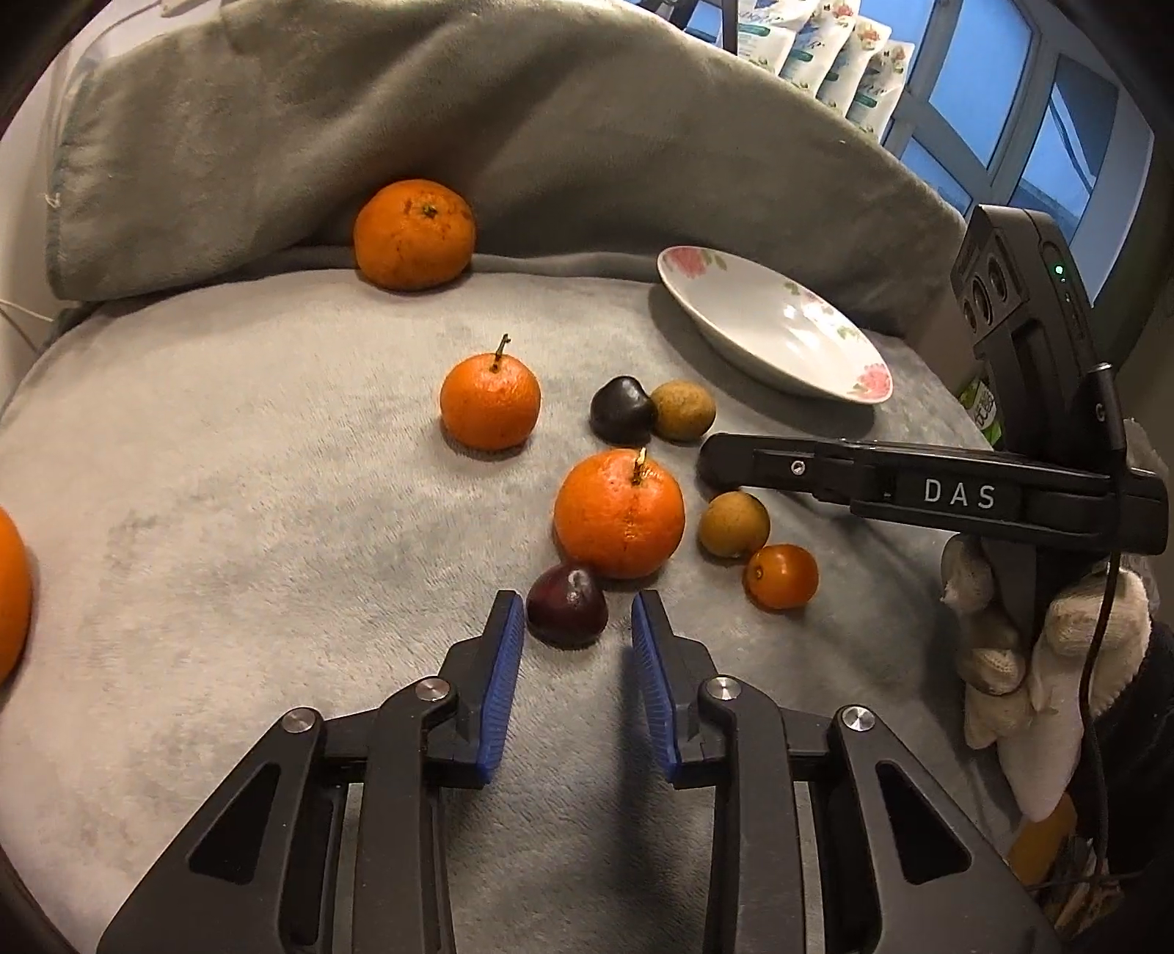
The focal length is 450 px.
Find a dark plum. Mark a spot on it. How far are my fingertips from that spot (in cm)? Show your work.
Where the fingertips would meet: pixel (577, 604), depth ≈ 13.1 cm
Dark plum: pixel (567, 604), depth ≈ 11.9 cm
Ahead = object depth - fingertip depth = 11.9 - 13.1 = -1.2 cm
Right of the fingertips ≈ -0.3 cm
Down from the fingertips ≈ -0.3 cm
Distance = √(ahead² + right² + down²) = √((-1.2)² + (-0.3)² + (-0.3)²) = 1.3 cm
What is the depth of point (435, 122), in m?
0.179
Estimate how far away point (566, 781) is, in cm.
9.7
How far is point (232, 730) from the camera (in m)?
0.080
